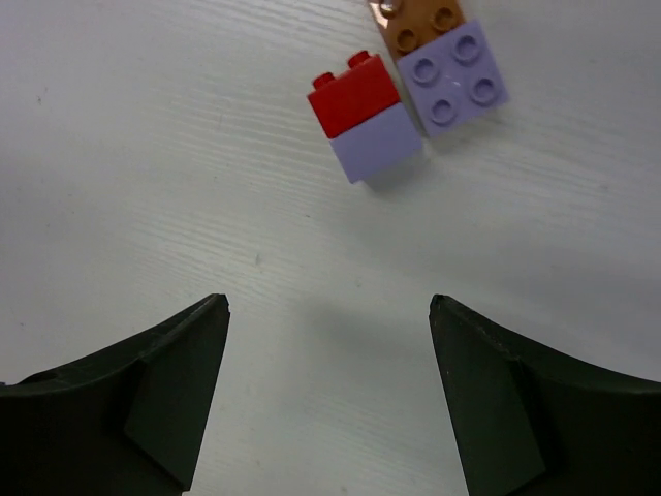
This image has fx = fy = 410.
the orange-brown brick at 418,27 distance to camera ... 0.161 m
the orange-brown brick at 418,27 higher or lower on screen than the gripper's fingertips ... higher
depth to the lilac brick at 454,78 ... 0.146 m
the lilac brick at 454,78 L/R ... right
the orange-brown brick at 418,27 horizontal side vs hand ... right
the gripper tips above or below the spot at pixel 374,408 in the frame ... above
